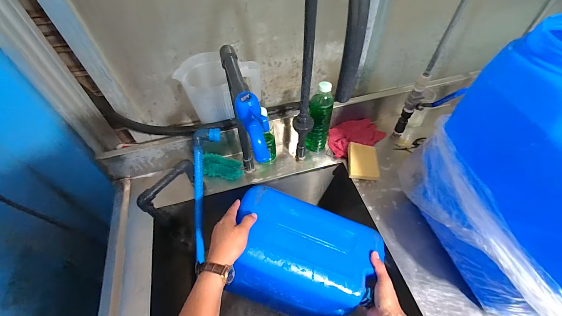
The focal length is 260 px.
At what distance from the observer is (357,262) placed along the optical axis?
19.84 inches

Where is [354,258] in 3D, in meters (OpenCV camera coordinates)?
(0.146, 0.198, 0.507)

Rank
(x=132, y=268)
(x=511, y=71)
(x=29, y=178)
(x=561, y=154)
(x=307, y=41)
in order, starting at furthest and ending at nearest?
(x=29, y=178) > (x=132, y=268) > (x=307, y=41) > (x=511, y=71) > (x=561, y=154)

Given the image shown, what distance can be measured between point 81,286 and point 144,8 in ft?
2.32

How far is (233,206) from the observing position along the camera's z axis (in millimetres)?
509

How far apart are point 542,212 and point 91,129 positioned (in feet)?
3.02

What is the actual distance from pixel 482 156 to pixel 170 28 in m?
0.68

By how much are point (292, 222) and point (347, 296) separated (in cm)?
16.9

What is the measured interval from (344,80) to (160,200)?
0.78 metres

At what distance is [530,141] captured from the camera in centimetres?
33.8

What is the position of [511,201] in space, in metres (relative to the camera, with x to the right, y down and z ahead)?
(0.339, 0.064, 0.379)

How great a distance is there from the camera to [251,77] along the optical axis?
625 mm

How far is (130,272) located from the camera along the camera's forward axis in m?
0.57

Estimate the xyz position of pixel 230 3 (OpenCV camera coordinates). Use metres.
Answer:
(-0.116, -0.356, 0.591)

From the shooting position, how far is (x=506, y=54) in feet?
1.20

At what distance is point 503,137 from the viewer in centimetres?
37.6

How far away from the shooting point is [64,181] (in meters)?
0.73

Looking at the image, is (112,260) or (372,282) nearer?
(372,282)

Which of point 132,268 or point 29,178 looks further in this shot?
point 29,178

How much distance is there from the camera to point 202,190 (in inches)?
26.11

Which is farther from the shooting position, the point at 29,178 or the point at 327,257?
the point at 29,178

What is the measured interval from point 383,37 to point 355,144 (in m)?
0.30

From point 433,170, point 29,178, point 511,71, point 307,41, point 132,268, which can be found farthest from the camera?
point 29,178
